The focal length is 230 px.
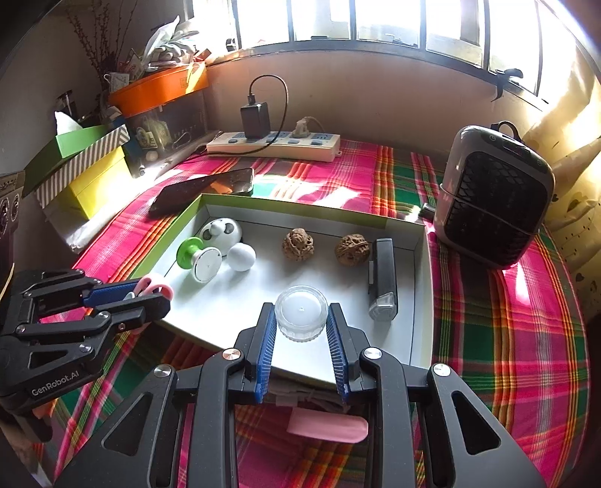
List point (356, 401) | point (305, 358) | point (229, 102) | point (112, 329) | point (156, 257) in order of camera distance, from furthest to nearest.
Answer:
1. point (229, 102)
2. point (156, 257)
3. point (305, 358)
4. point (112, 329)
5. point (356, 401)

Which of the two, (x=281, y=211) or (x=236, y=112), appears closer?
(x=281, y=211)

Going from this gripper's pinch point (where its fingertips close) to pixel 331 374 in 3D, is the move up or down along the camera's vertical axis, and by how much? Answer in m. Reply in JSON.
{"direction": "down", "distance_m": 0.048}

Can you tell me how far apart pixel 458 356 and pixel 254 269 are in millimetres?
194

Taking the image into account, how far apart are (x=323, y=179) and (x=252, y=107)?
0.191 metres

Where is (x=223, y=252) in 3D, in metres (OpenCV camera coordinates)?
(-0.073, 0.001, 0.216)

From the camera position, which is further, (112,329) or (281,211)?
(281,211)

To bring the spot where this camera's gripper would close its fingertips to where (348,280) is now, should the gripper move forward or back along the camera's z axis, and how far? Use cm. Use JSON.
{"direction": "forward", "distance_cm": 6.4}

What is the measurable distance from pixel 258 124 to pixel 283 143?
64 millimetres

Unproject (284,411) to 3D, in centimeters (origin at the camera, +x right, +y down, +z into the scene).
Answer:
(-0.9, 10.6, 12.7)

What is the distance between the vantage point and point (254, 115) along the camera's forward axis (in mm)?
350

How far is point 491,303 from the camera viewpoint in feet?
0.531

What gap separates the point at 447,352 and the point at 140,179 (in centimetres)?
56.9

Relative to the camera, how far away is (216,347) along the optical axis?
0.127 metres

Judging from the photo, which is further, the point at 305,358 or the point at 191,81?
the point at 191,81

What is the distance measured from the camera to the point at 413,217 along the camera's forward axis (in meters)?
0.249

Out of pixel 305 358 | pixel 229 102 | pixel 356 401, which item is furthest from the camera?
pixel 229 102

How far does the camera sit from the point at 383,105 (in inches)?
14.79

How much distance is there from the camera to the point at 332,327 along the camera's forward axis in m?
0.097

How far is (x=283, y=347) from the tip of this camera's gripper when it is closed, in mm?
47

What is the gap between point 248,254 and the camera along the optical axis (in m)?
0.197

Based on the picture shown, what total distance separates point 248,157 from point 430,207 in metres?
0.310

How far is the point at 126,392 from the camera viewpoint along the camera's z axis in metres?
0.127

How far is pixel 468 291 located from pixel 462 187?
0.098m

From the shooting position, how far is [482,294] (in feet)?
0.559

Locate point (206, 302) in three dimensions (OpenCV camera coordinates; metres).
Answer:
(-0.081, 0.044, 0.188)

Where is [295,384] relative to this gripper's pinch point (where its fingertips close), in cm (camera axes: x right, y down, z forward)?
(-0.3, 5.0, 0.3)
